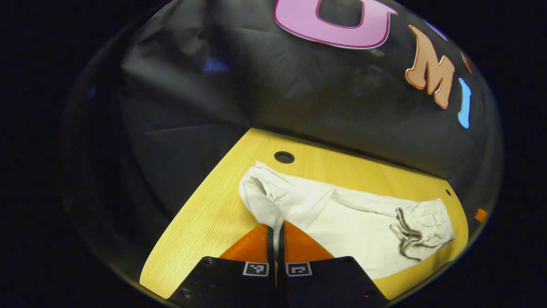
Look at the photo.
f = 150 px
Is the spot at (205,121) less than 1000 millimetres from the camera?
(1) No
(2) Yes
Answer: (2) Yes
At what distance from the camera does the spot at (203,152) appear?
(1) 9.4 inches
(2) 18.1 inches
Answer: (2) 18.1 inches
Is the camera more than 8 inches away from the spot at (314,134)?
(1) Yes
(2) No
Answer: (1) Yes
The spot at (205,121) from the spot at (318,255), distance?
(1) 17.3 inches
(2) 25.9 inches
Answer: (1) 17.3 inches
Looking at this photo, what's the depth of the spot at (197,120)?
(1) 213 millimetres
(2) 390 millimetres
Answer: (2) 390 millimetres
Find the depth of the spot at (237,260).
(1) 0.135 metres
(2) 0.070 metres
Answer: (2) 0.070 metres
